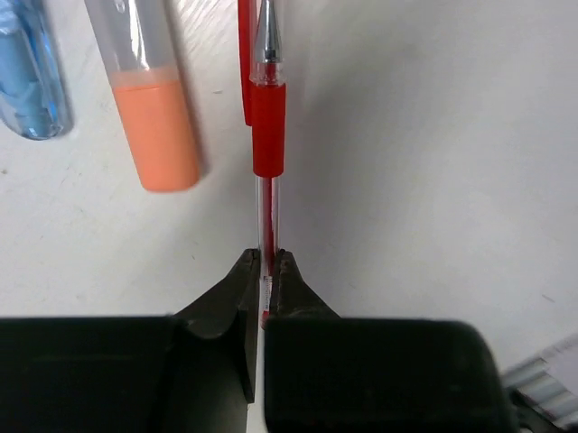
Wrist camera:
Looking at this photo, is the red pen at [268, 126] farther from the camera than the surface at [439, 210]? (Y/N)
N
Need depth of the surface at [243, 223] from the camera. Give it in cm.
17.1 cm
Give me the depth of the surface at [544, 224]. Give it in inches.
6.8 in
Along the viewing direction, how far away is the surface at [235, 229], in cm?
17.3 cm
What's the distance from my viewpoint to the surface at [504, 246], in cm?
18.1 cm
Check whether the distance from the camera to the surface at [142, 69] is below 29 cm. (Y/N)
Y
